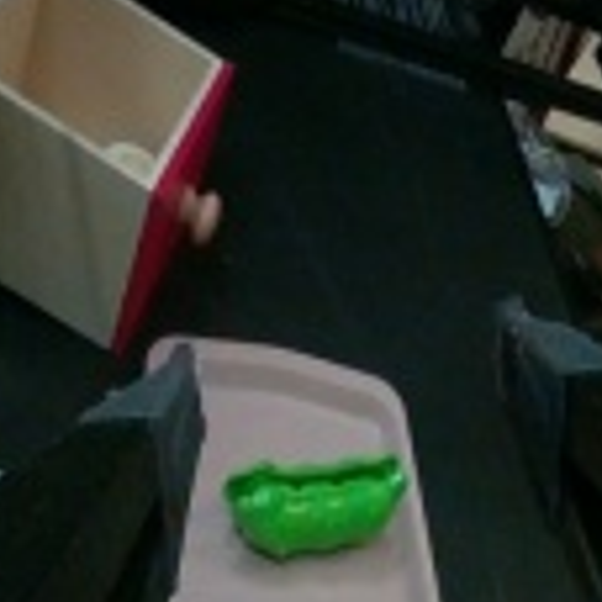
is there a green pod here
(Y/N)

Y

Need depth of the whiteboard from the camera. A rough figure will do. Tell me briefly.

I'd need a view that shows the whiteboard, and this one doesn't.

